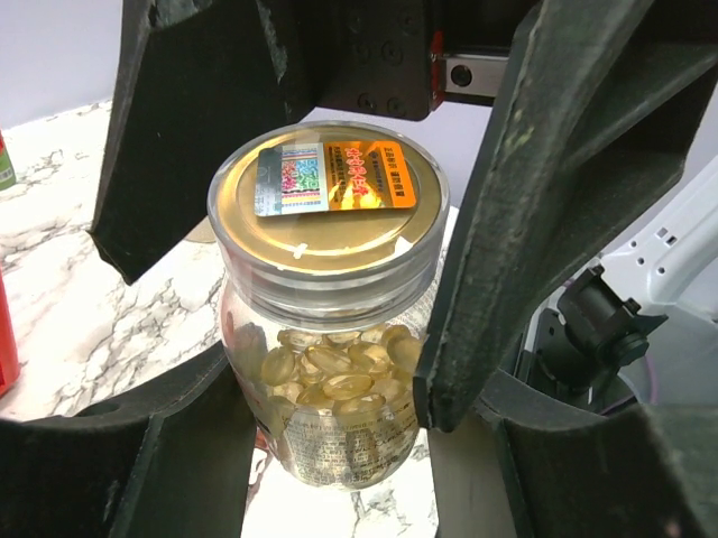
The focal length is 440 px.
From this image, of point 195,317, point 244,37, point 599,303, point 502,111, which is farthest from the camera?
point 195,317

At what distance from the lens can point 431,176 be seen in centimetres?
7.3

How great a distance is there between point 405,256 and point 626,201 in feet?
0.172

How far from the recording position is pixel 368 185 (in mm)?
69

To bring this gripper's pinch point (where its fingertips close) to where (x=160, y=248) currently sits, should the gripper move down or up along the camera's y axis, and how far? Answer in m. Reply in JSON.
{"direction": "up", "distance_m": 0.025}

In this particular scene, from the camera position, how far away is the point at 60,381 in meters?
0.373

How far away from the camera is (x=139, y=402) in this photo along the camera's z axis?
0.079 meters

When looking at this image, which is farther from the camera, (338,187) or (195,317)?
(195,317)

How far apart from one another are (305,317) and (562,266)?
0.045 meters

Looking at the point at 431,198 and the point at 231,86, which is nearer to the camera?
the point at 431,198

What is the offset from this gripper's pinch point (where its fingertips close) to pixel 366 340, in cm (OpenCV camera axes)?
(0.7, -0.6, -6.6)

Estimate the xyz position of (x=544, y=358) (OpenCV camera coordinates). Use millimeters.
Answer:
(215, 99, 515)

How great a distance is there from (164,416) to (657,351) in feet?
2.283

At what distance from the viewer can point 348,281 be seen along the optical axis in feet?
0.201

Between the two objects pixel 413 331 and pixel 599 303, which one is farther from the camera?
pixel 599 303

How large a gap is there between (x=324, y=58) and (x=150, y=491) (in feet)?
0.373

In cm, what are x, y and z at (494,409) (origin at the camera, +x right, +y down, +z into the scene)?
(2.2, 2.3, 7.4)

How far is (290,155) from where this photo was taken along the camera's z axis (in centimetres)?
7.5

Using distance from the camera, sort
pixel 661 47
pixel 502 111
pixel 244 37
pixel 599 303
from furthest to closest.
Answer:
pixel 599 303
pixel 244 37
pixel 661 47
pixel 502 111

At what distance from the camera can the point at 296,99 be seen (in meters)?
0.127

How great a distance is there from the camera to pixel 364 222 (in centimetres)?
6.5

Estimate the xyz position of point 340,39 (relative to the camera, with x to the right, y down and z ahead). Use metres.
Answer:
(-0.006, -0.064, 0.119)

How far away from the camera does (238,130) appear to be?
0.110 m

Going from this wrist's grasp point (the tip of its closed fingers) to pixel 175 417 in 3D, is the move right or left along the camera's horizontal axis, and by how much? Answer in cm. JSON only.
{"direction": "left", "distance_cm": 2.6}

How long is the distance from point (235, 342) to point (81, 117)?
2.424 ft

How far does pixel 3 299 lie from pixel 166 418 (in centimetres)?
31.4

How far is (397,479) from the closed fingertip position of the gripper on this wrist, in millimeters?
292
